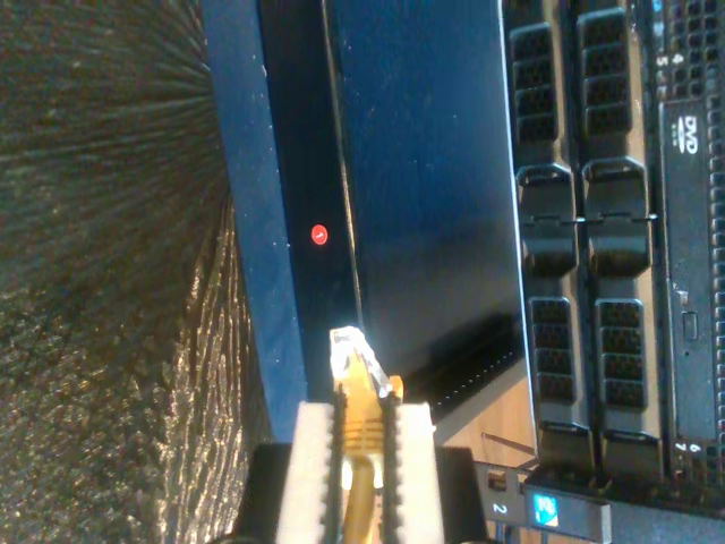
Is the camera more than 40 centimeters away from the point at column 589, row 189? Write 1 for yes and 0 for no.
0
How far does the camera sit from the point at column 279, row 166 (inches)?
14.9
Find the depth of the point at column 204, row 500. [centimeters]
27.1
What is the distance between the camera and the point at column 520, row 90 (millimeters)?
282
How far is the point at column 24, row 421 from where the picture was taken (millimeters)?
216
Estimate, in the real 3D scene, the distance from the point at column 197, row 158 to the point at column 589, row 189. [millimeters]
159
